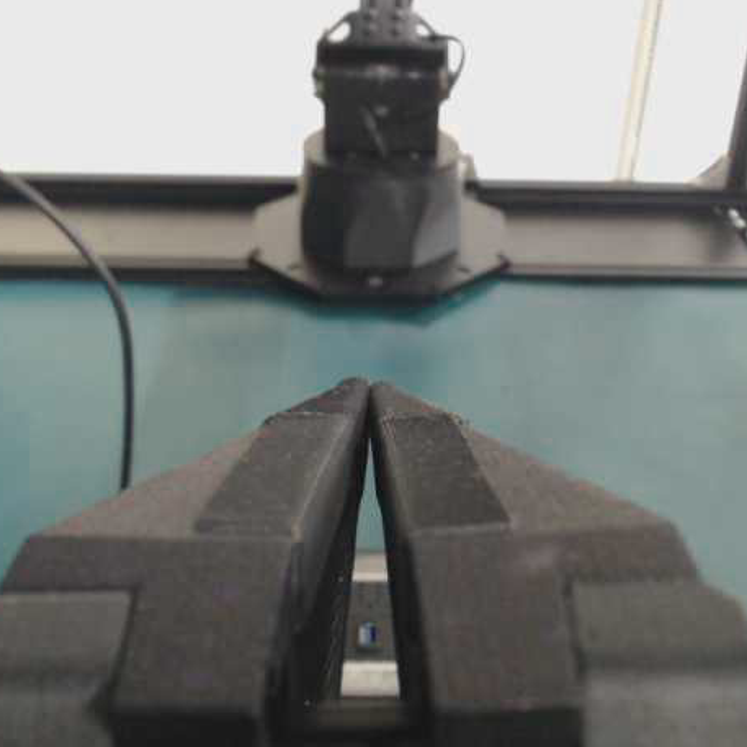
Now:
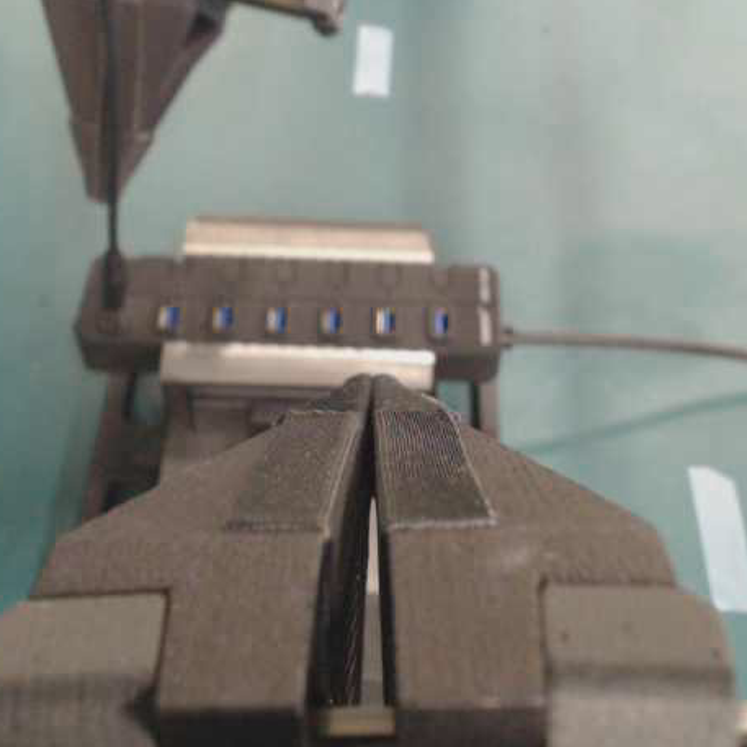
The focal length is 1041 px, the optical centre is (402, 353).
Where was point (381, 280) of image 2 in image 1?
[364, 598]
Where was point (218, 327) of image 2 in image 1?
hidden
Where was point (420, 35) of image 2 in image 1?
hidden
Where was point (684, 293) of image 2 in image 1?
hidden
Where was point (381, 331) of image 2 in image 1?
[365, 642]
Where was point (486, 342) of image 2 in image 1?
hidden
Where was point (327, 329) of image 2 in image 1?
hidden
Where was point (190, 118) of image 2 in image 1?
hidden
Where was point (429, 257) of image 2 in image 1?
hidden
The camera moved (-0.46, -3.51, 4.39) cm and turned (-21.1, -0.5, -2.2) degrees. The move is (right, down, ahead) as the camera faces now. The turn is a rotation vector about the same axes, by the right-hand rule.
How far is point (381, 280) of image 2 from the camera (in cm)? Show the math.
Same point in image 1: (364, 598)
Lens distortion: small
Without the rotation = (364, 598) rotated by (21.1, 0.5, 2.2) degrees = (372, 208)
Disparity in y = 208 - 280 = -72 px
Pixels from centre = 208 - 353 = -145 px
Depth = (focal length × move down - pixels from centre × move ahead) / disparity = (1041 × (-3.51) - (-145) × 4.39) / (-72) = (-3653.91 - (-636.55)) / (-72) = -3017.36 / (-72) = 41.9 cm
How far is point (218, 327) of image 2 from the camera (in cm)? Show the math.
Same point in image 1: hidden, so can't triangulate
Depth ≈ 39.6 cm
